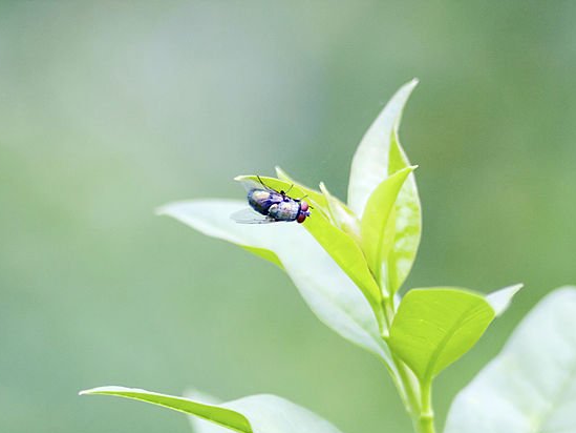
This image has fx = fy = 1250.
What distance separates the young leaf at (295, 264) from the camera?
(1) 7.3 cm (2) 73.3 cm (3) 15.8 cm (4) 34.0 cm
(3)
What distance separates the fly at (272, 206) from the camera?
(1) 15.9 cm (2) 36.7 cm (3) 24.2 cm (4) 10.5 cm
(1)
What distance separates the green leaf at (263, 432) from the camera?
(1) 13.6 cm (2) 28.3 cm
(1)
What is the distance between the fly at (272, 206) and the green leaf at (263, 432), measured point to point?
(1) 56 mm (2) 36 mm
(2)
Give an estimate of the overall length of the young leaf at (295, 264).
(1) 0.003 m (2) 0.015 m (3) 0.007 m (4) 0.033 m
(4)
